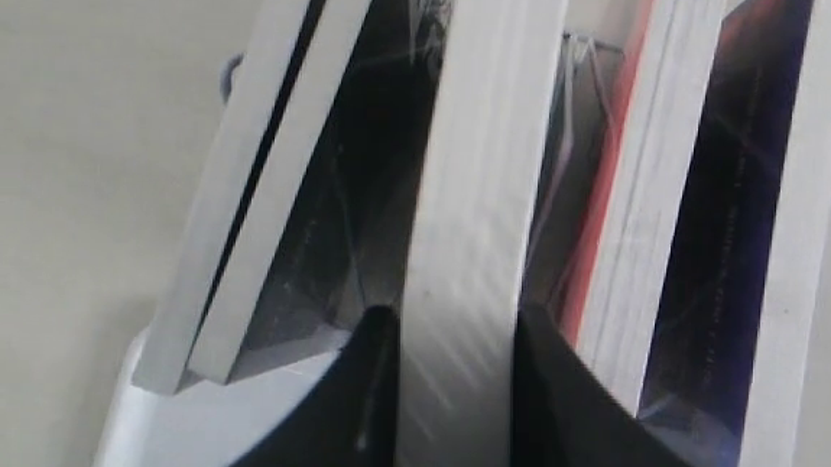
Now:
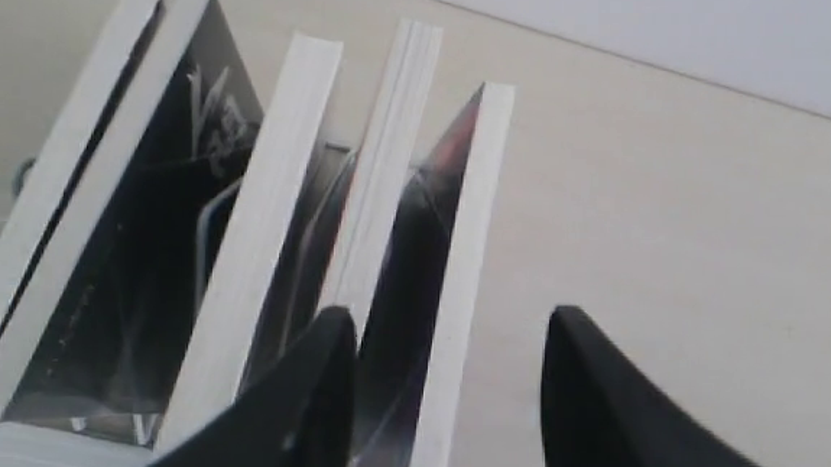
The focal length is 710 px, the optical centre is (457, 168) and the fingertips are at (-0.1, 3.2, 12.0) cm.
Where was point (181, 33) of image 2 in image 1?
out of view
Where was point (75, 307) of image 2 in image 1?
[298, 246]
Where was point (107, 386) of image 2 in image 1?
[339, 305]
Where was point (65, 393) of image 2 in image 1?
[293, 339]
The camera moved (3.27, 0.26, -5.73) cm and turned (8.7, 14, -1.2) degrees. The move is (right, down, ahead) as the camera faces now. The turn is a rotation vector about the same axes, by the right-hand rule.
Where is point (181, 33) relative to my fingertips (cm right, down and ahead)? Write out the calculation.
In image 1: out of view, so can't triangulate
Depth ≈ 24.2 cm
Right of the camera = (x - centre x) × depth / focal length = (181 - 457) × 24.2 / 710 = -9.4 cm
Down from the camera = (y - centre y) × depth / focal length = (33 - 168) × 24.2 / 710 = -4.6 cm
Offset = (right, down, depth) - fingertips = (-9.4, -4.6, 24.2) - (-0.1, 3.2, 12.0) = (-9.3, -7.8, 12.2) cm
Would closing now pinch that exact spot? no
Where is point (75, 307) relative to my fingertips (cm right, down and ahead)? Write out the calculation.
In image 1: (298, 246)
Lens distortion: small
With the camera's turn undone = (298, 246) rotated by (-8.7, -14, 1.2) degrees = (89, 365)
Disparity in y = 365 - 307 = 58 px
Pixels from centre = 365 - 168 = 197 px
Depth = (focal length × move down - pixels from centre × move ahead) / disparity = (710 × 0.26 - 197 × (-5.73)) / 58 = (184.6 - (-1128.81)) / 58 = 1313.41 / 58 = 22.6 cm
Right of the camera ≈ -12.0 cm
Down from the camera ≈ 4.4 cm
Offset = (right, down, depth) - fingertips = (-12.0, 4.4, 22.6) - (-0.1, 3.2, 12.0) = (-11.9, 1.2, 10.6) cm
Would closing now pinch that exact spot? no
